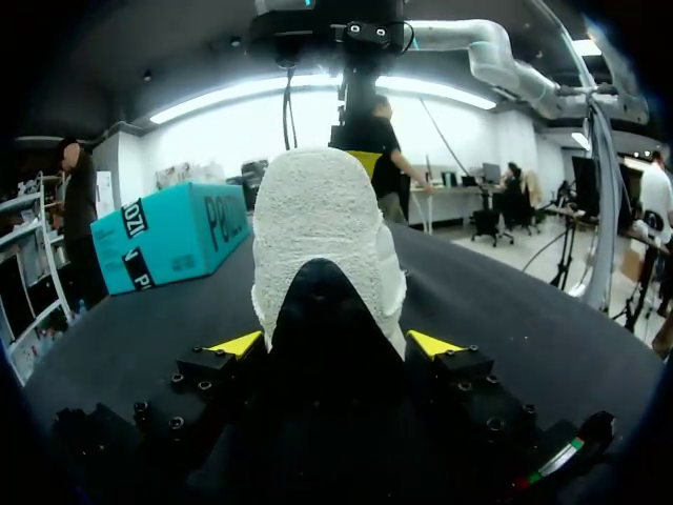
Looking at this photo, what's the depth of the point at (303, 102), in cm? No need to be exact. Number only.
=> 267
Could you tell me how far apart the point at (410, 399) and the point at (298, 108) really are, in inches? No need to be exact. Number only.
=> 138
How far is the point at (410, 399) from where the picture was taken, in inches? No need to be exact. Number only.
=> 4
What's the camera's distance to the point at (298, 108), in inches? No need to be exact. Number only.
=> 106
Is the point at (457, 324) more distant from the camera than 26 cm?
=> no
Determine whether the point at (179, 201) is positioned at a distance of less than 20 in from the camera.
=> yes
